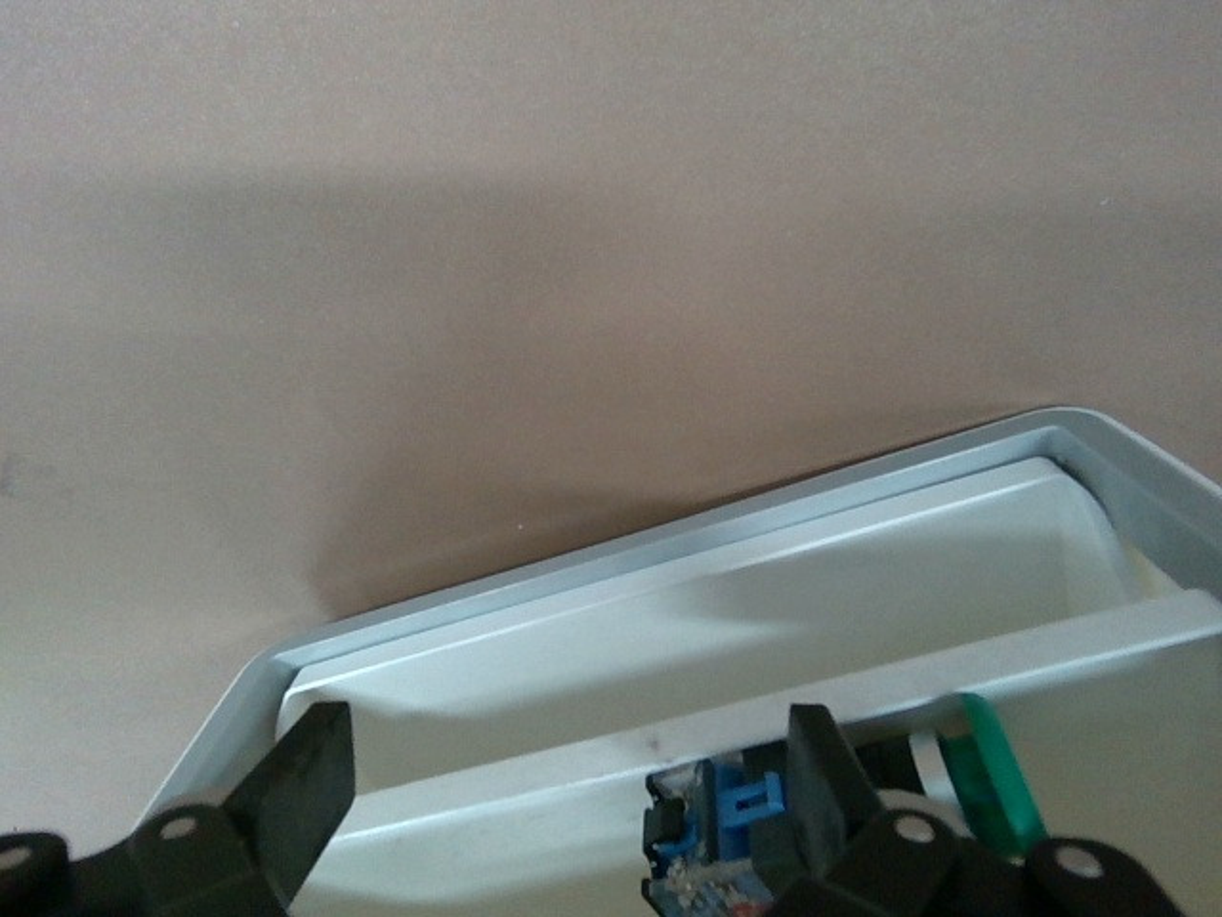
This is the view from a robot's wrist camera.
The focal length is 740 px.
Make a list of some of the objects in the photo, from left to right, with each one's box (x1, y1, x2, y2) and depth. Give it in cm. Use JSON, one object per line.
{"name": "white plastic bin", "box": [281, 458, 1222, 917], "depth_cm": 26.1}
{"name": "blue electronic part", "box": [643, 755, 785, 917], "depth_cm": 15.4}
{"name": "green tape roll", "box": [939, 693, 1048, 856], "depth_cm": 13.8}

